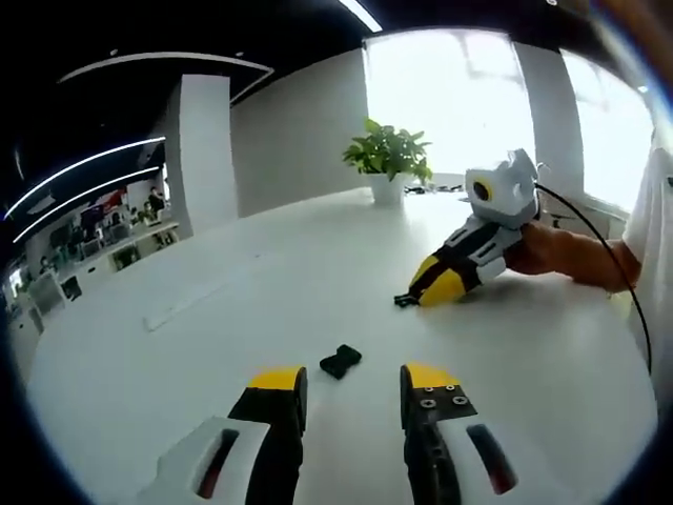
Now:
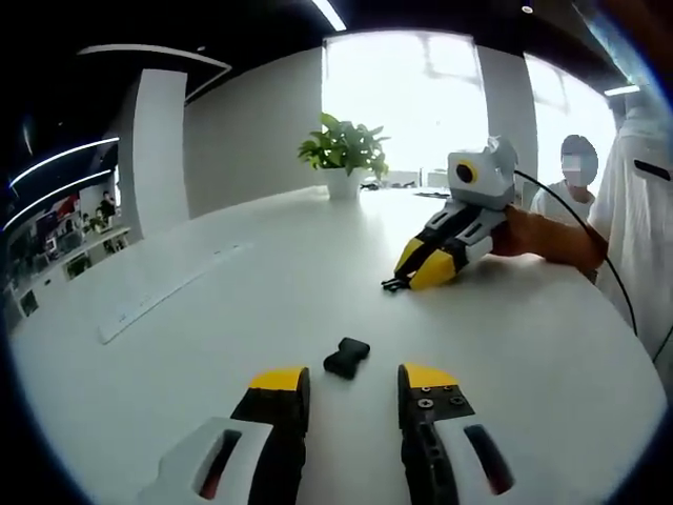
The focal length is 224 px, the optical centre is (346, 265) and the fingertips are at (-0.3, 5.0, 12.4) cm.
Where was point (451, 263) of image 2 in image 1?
[460, 283]
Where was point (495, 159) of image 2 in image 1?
[512, 175]
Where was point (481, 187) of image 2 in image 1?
[497, 205]
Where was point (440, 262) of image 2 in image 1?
[451, 281]
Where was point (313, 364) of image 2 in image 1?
[313, 365]
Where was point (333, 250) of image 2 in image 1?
[364, 259]
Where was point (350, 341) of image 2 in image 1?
[346, 348]
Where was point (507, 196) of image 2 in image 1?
[525, 214]
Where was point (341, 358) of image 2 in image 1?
[337, 361]
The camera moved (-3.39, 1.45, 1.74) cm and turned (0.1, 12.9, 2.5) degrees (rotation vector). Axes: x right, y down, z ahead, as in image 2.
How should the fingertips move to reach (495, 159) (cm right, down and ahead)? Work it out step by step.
In image 1: (512, 175)
Lens distortion: large, but it mostly cancels out here
Without the rotation = (512, 175) rotated by (-0.1, -12.9, -2.5) degrees = (441, 181)
Shift in x = 441 - 495 = -54 px
Pixels from centre = 441 - 346 = 95 px
Depth = (focal length * move right - pixels from centre * move ahead) / shift = (224 * (-3.39) - 95 * 1.74) / (-54) = (-759.36 - 165.3) / (-54) = -924.66 / (-54) = 17.1 cm
Right of the camera ≈ 15.2 cm
Down from the camera ≈ -10.8 cm
From the fingertips = (right, down, depth) - fingertips = (15.2, -10.8, 17.1) - (-0.3, 5.0, 12.4) = (15.5, -15.8, 4.7) cm
Between the fingers? no
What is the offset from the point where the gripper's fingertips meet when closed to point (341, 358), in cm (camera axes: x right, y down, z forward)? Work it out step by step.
In image 1: (337, 361)
Lens distortion: small
Without the rotation = (337, 361) rotated by (-0.1, -12.9, -2.5) degrees = (290, 366)
Shift in x = 290 - 341 = -51 px
Pixels from centre = 290 - 346 = -56 px
Depth = (focal length * move right - pixels from centre * move ahead) / shift = (224 * (-3.39) - (-56) * 1.74) / (-51) = (-759.36 - (-97.44)) / (-51) = -661.92 / (-51) = 13.0 cm
Right of the camera ≈ -0.3 cm
Down from the camera ≈ 5.7 cm
From the fingertips = (right, down, depth) - fingertips = (-0.3, 5.7, 13.0) - (-0.3, 5.0, 12.4) = (0.0, 0.7, 0.6) cm
Between the fingers? maybe
